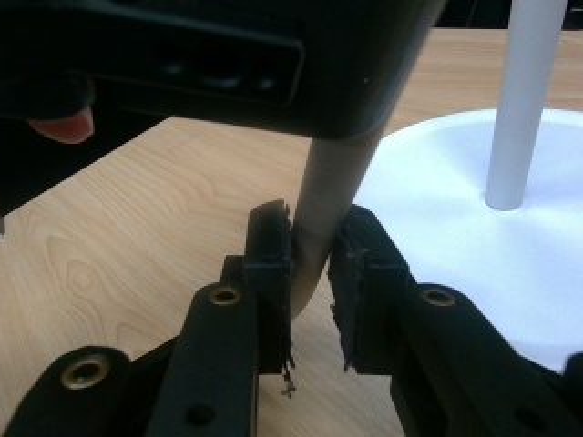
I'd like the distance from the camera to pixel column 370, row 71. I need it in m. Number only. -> 0.06
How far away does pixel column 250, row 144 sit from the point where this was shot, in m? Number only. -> 0.38
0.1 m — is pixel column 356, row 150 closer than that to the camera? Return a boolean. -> True
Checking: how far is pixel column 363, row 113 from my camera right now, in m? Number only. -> 0.07
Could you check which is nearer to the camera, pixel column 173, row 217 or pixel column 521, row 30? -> pixel column 521, row 30
